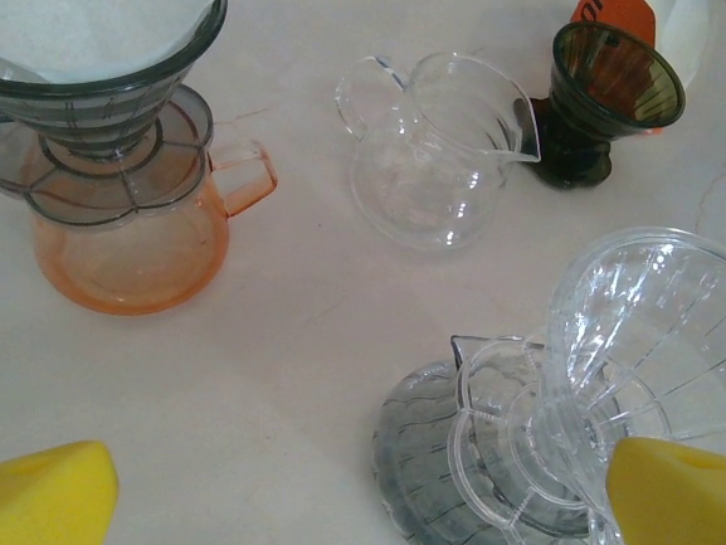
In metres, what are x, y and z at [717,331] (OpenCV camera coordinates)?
(0.121, 0.020, 0.169)

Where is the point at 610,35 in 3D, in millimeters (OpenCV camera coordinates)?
(191, -182, 385)

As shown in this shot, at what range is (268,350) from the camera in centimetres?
28.4

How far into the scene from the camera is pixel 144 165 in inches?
8.51

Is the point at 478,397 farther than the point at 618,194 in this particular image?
No

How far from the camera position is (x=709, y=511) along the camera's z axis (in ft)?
0.23

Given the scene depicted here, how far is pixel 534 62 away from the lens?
1.569 ft

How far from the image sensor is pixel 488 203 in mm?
372

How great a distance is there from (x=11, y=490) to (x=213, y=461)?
0.630ft

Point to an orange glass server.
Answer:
(126, 251)

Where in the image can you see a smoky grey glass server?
[435, 483]

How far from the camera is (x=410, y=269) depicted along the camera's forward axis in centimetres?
33.3

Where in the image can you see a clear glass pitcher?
(435,156)

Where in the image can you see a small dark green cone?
[607,96]

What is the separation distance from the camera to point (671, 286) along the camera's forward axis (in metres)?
0.17

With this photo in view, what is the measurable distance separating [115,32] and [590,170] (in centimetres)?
36.2

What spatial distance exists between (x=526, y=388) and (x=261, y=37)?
34.3 centimetres

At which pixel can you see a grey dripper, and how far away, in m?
(88, 68), 0.141 m

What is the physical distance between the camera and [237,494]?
245 millimetres

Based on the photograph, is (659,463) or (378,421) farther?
(378,421)

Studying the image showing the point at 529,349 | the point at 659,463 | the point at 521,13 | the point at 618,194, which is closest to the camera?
the point at 659,463

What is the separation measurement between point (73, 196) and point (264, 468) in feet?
0.52
